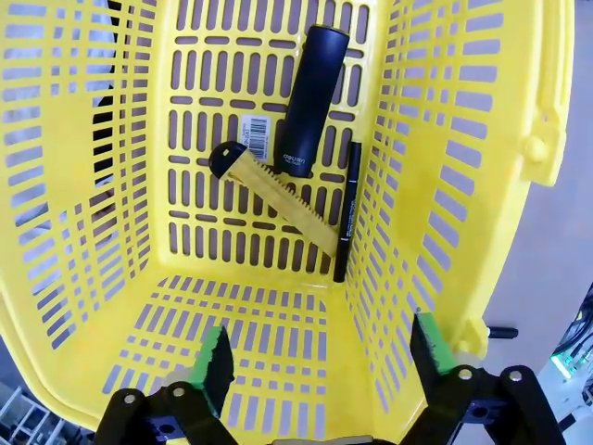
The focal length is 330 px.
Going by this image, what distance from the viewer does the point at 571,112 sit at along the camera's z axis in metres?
0.25

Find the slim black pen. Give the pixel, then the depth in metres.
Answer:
(347, 209), 0.290 metres

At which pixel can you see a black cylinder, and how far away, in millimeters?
[310,88], 214 millimeters

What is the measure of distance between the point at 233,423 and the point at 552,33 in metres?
0.27

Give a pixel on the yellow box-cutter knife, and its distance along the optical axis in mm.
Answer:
(273, 197), 283 mm

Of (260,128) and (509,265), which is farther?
(509,265)

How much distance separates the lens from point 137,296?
28.0 cm

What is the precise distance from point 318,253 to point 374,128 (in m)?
0.13

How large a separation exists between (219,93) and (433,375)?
260mm

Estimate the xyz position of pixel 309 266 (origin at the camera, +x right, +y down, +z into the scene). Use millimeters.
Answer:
(7, 27, 327)

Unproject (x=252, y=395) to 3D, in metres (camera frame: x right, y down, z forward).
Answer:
(-0.036, 0.114, 0.224)

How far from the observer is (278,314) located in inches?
11.66

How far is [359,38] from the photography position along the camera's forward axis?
240mm

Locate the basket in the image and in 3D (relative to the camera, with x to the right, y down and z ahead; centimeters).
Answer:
[84,185], at (-15.3, -3.7, 20.0)

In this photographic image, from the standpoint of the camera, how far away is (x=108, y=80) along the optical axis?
195 mm

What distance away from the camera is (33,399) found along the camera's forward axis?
2.09 metres

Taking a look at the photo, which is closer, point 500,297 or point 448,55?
point 448,55

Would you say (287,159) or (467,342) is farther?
(287,159)

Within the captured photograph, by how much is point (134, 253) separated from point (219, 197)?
95 millimetres

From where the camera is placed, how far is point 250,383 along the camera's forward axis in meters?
0.23

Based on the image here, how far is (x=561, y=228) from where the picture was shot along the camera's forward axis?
1.005ft
